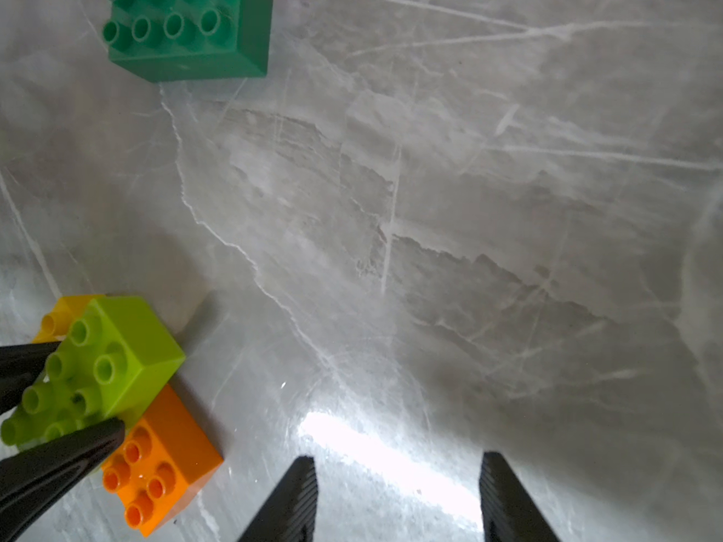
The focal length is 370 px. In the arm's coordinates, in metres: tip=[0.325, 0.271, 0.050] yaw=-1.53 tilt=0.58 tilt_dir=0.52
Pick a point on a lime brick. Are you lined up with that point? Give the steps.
Lime brick: at (119, 356)
Spot straight below the gripper: (423, 422)
Error right in the picture ≈ -0.096 m
Error up in the picture ≈ 0.024 m
Picture right, in the arm's axes = (cos(yaw), sin(yaw)) = (cos(-1.53), sin(-1.53)) = (0.041, -0.999)
Picture up, in the arm's axes = (-sin(yaw), cos(yaw)) = (0.999, 0.041)
Move = error right · picture right + error up · picture up = -0.096 · (0.041, -0.999) + 0.024 · (0.999, 0.041) = (0.020, 0.097) m
New position = tip + move = (0.325, 0.271) + (0.020, 0.097) = (0.345, 0.368) m
Distance to move = √(0.020² + 0.097²) = 0.099 m
Lined up (within 0.02 m)? 0.099 ≥ 0.02, so no
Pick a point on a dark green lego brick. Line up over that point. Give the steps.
Dark green lego brick: at (189, 27)
Spot straight below the gripper: (423, 422)
Error right in the picture ≈ -0.085 m
Error up in the picture ≈ 0.137 m
Picture right, in the arm's axes = (cos(yaw), sin(yaw)) = (cos(-1.53), sin(-1.53)) = (0.041, -0.999)
Picture up, in the arm's axes = (-sin(yaw), cos(yaw)) = (0.999, 0.041)
Move = error right · picture right + error up · picture up = -0.085 · (0.041, -0.999) + 0.137 · (0.999, 0.041) = (0.133, 0.091) m
New position = tip + move = (0.325, 0.271) + (0.133, 0.091) = (0.458, 0.362) m
Distance to move = √(0.133² + 0.091²) = 0.161 m
Lined up before the move (within 0.02 m)? 0.161 ≥ 0.02, so no
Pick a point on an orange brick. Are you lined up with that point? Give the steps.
Orange brick: at (167, 458)
Spot straight below the gripper: (423, 422)
Error right in the picture ≈ -0.098 m
Error up in the picture ≈ -0.017 m
Picture right, in the arm's axes = (cos(yaw), sin(yaw)) = (cos(-1.53), sin(-1.53)) = (0.041, -0.999)
Picture up, in the arm's axes = (-sin(yaw), cos(yaw)) = (0.999, 0.041)
Move = error right · picture right + error up · picture up = -0.098 · (0.041, -0.999) + (-0.017) · (0.999, 0.041) = (-0.021, 0.097) m
New position = tip + move = (0.325, 0.271) + (-0.021, 0.097) = (0.304, 0.368) m
Distance to move = √((-0.021)² + 0.097²) = 0.099 m
Lined up (within 0.02 m)? 0.099 ≥ 0.02, so no
